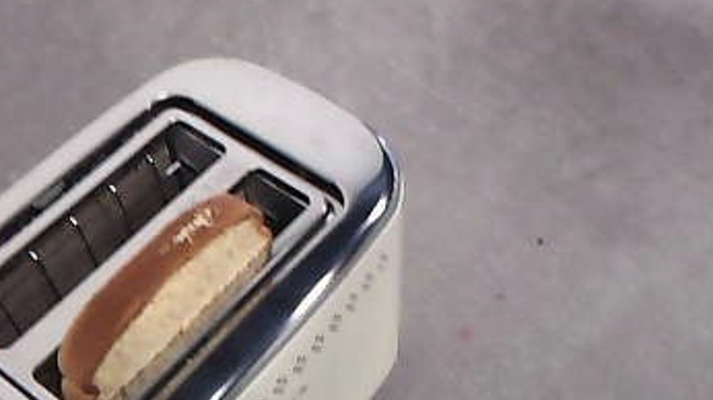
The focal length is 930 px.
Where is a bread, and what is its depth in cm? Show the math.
Position in the image: (188, 273)
Edge pixels: (63, 397), (254, 206)
Span in the image = √((254 − 63)² + (397 − 206)²) = 270 px
Actual span ≈ 10.8 cm
Depth = focal length × actual span / span in the image = 930 × 10.8 / 270 = 37.2 cm
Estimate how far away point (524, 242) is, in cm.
63.3
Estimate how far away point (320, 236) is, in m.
0.42
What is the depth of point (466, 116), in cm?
70.2
